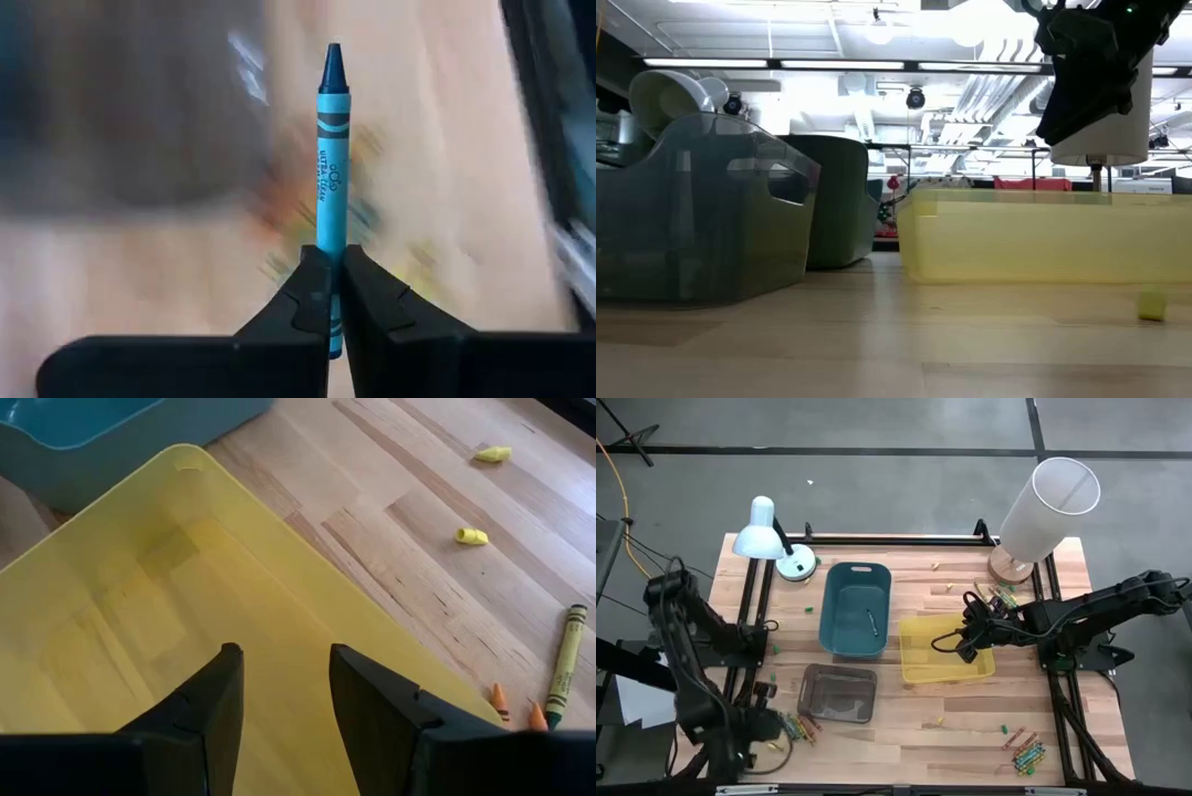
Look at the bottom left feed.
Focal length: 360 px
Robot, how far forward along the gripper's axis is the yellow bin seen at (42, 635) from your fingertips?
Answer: It's 13.7 cm.
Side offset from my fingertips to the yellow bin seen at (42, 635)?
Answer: Looks like 16.9 cm left.
